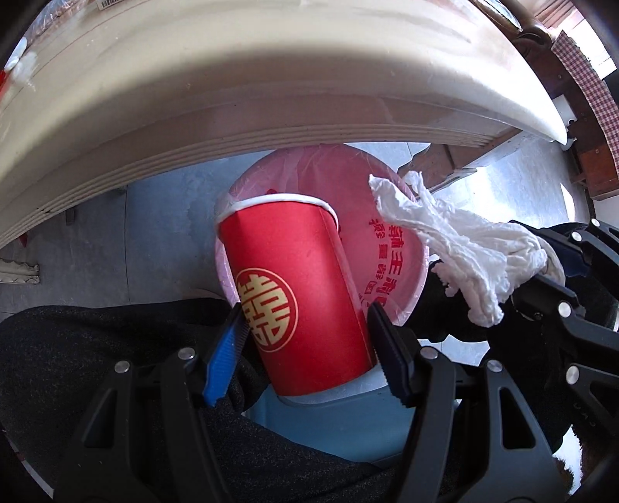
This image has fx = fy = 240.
need width of the red paper cup
I need it in cm. Use a full sentence. -> The red paper cup measures 5cm across.
Which one is closer to the lens, the white tissue at (488, 259) or the pink bag, in this image? Use a full sentence. -> Of the white tissue at (488, 259) and the pink bag, the camera is closer to the white tissue.
